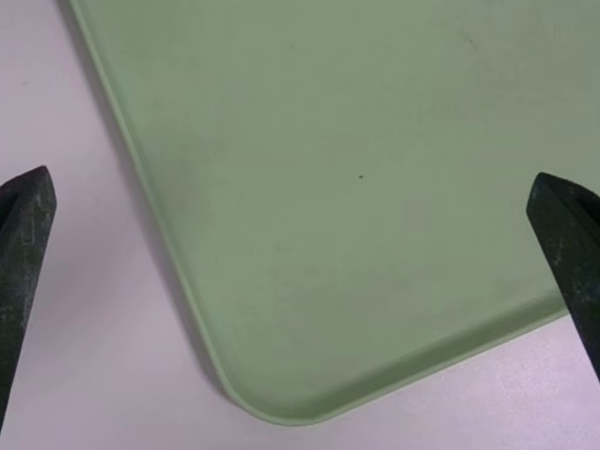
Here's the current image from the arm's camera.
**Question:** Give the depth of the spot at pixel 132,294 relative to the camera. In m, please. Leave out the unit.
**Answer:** 0.269

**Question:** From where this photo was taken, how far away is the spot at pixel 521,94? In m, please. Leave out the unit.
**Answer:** 0.296

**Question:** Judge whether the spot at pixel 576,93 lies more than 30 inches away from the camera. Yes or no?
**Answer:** no

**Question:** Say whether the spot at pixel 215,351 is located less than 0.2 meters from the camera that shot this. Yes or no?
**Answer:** no

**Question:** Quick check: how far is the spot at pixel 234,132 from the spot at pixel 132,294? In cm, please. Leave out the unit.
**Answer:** 8.3

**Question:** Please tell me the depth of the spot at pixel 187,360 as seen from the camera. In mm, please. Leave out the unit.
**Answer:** 271

